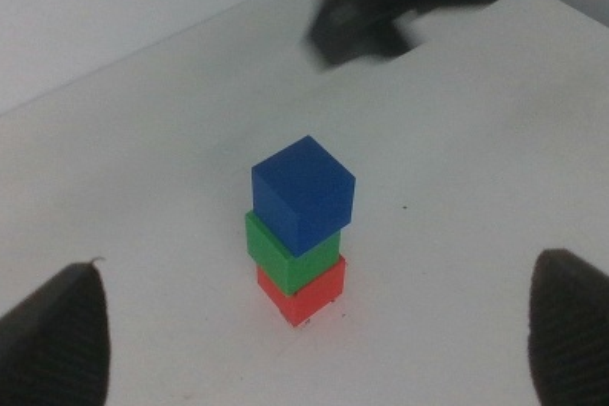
How far apart sideways are the gripper tips and the green cube near (292, 270), and in what direction?
Best guess: 0.5 centimeters left.
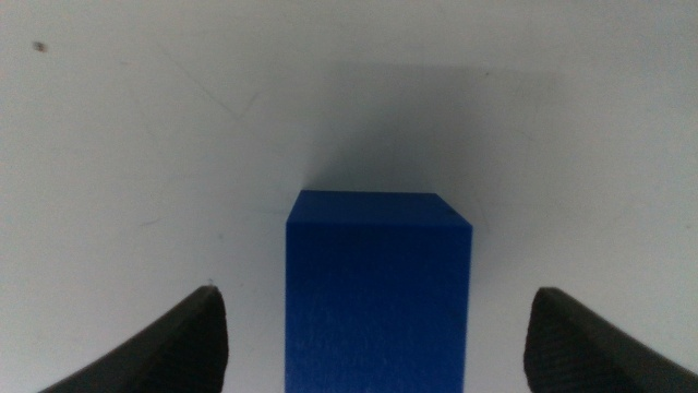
How far apart sideways are the gripper tips and the blue cube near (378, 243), and in what direction?
Best guess: 0.2 centimeters right.
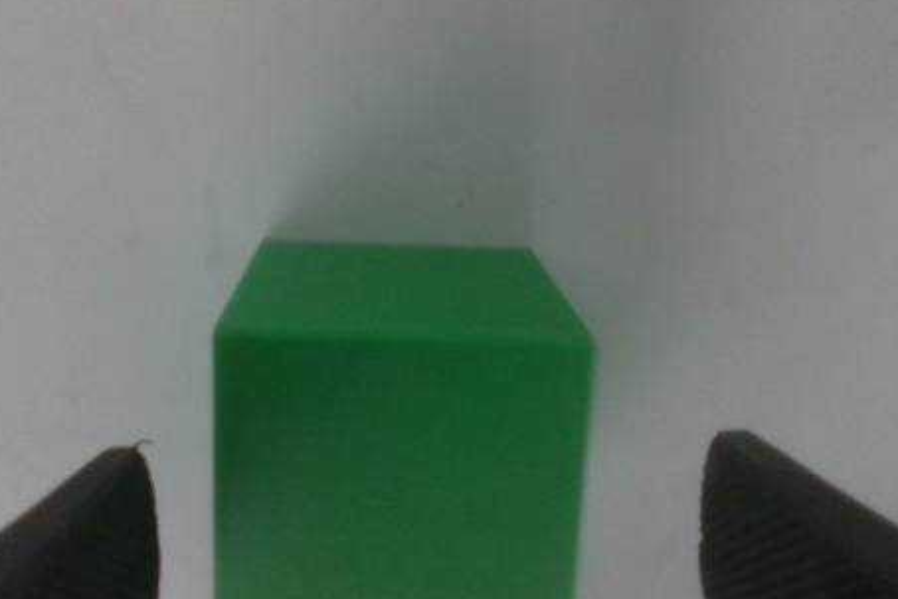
How far apart sideways are the gripper tips and the green cube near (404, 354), and in what direction?
Best guess: 0.3 centimeters left.
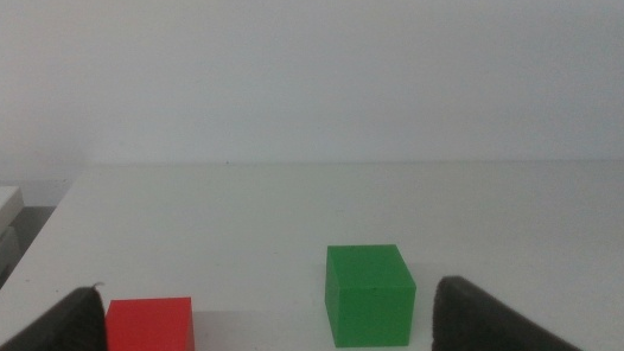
How far apart sideways are the gripper tips and the red cube near (150, 324), and in what direction?
Best guess: 6.5 centimeters left.
